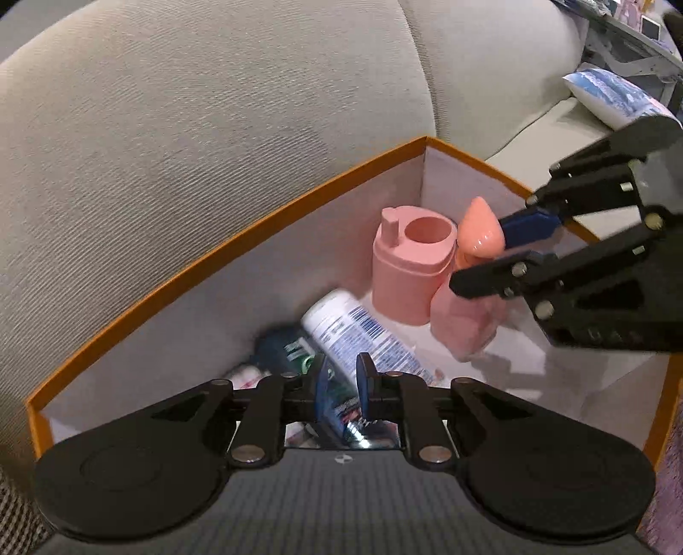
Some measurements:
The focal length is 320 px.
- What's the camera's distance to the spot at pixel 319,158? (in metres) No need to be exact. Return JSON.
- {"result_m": 0.26}
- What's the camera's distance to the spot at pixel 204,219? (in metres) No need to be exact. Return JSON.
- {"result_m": 0.22}
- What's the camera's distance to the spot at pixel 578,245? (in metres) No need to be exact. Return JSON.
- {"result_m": 0.17}
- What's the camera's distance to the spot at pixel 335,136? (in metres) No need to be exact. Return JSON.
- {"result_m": 0.26}
